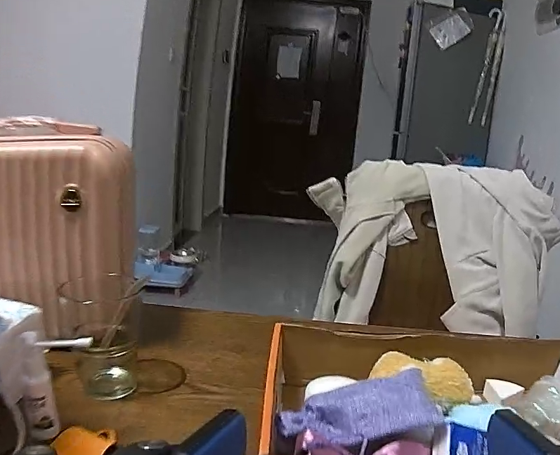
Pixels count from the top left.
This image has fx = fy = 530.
Input: So how far away from us is point (395, 175) in this picture, in metres?
Output: Around 1.20 metres
Input: So how far away from us is point (382, 436) in this picture, in metres?
Output: Around 0.35 metres
Input: So how far away from us is point (497, 227) in this picture, in metres?
Output: Around 1.14 metres
Input: So how far away from us is point (248, 170) in this picture, in metres?
Output: Around 4.89 metres
Input: So how far away from us is point (180, 4) in this picture, in metres?
Output: Around 3.14 metres
Input: So how far away from us is point (452, 24) in this picture, in metres?
Output: Around 2.83 metres
